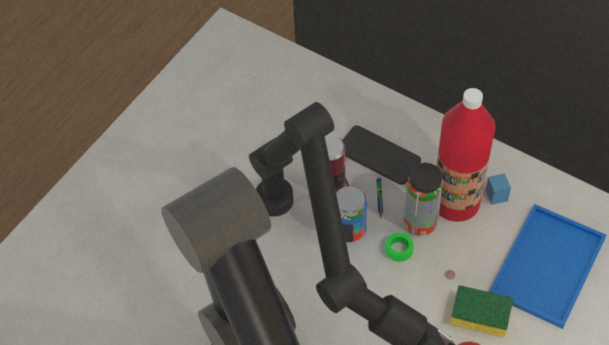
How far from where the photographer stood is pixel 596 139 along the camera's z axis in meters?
2.300

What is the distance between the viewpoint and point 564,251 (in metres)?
1.882

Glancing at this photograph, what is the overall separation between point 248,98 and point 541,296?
68.5cm

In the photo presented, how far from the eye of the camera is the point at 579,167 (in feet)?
7.877

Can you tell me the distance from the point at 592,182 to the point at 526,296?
66.9cm

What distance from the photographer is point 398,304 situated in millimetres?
1580

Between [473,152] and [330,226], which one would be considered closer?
[330,226]

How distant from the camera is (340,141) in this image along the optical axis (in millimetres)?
1870

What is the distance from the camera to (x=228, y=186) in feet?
4.791

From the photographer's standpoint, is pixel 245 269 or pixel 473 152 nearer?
pixel 245 269

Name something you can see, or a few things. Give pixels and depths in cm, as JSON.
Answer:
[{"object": "jar", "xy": [423, 198], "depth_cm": 180.7}]

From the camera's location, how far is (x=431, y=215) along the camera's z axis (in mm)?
1856

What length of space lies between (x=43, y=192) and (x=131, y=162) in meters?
1.152

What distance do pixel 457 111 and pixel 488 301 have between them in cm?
33.1

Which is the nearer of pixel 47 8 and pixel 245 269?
pixel 245 269

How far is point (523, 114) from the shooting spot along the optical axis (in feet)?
7.805

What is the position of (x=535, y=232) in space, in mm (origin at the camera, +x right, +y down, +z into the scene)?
(413, 107, 1906)

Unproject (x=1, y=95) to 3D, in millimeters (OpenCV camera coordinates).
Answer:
(-938, -237, 3299)
